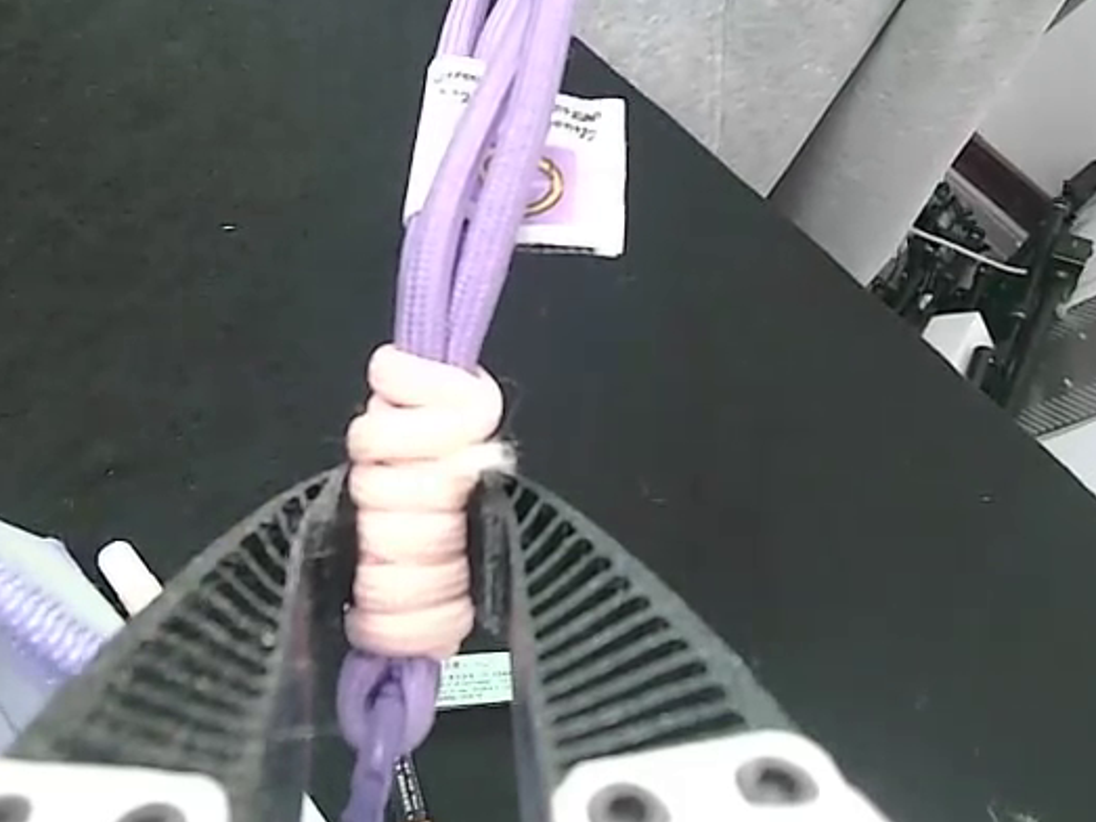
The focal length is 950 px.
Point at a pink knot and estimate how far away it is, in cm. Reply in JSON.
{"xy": [422, 414], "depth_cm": 12.5}
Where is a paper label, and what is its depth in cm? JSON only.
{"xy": [596, 177], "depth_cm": 14.7}
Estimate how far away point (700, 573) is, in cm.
37.1
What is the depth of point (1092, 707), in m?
0.41
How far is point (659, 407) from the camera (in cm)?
39.7
